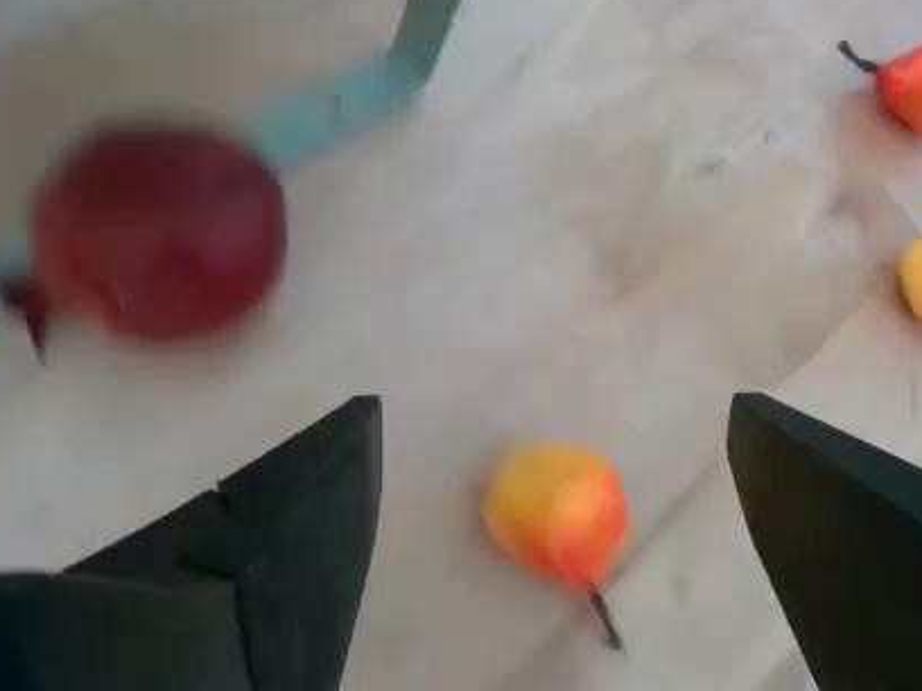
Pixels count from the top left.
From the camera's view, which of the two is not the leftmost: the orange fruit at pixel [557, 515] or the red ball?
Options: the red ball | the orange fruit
the orange fruit
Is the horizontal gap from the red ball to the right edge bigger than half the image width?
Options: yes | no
yes
